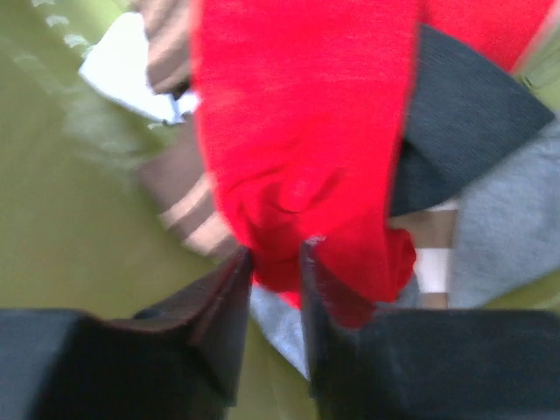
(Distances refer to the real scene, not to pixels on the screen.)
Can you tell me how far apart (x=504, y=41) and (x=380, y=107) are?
0.06m

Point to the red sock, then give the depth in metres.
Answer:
[297,131], 0.120 metres

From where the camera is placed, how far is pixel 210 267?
19.4cm

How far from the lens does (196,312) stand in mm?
74

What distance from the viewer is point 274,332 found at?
17.8 cm

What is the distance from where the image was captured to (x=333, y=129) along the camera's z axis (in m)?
0.12

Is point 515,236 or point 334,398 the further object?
point 515,236

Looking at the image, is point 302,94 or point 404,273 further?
point 404,273

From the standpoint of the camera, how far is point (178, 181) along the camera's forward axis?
0.18 metres

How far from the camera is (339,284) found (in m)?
0.10

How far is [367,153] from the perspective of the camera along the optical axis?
122 millimetres

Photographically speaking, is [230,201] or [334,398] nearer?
[334,398]

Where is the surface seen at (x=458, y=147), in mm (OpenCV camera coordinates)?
(64, -23, 128)

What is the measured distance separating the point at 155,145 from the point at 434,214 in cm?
16.6

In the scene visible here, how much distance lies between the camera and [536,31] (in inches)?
5.22

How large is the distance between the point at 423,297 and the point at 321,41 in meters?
0.14

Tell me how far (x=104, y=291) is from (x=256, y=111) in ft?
0.33

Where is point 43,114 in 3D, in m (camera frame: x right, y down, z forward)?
(-0.124, -0.048, 0.174)
